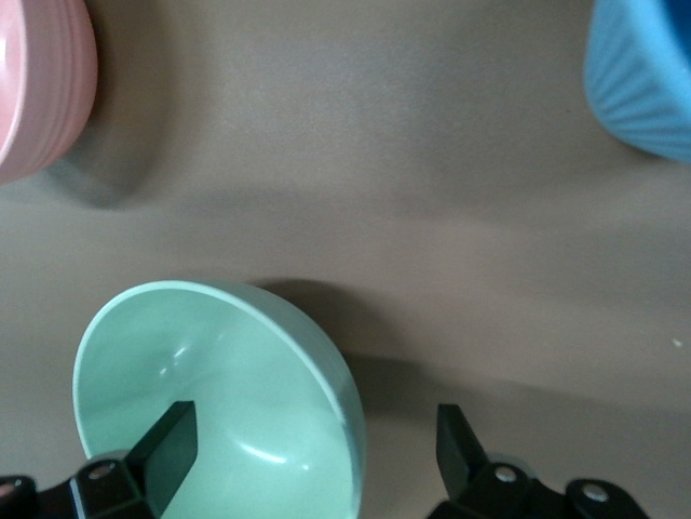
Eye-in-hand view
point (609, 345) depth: 16 centimetres
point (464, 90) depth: 16 centimetres
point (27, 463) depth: 31 centimetres
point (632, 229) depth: 15 centimetres
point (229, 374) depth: 22 centimetres
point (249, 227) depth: 20 centimetres
